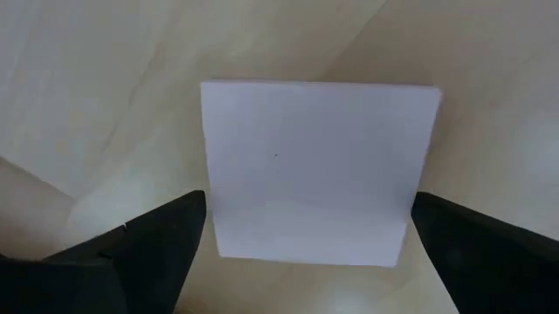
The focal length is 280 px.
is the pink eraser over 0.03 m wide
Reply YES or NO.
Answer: YES
